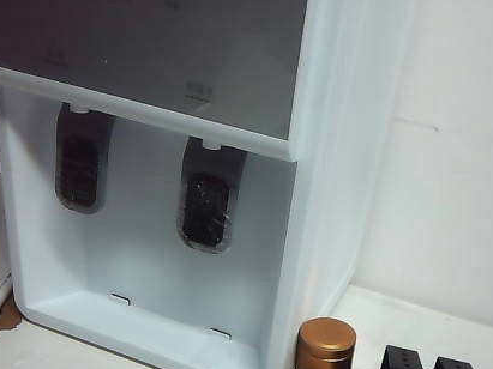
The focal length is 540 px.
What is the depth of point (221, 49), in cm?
31.5
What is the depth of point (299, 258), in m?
0.372
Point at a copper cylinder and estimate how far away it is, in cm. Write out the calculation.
Position in the image: (326, 339)
Edges: (296, 355), (350, 364)
Span in the image = sqrt((350 - 296)^2 + (364 - 355)^2) = 55 px
Physical span ≈ 4.4 cm
Depth = focal length * physical span / span in the image = 540 * 4.4 / 55 = 43.2 cm
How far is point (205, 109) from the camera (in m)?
0.332
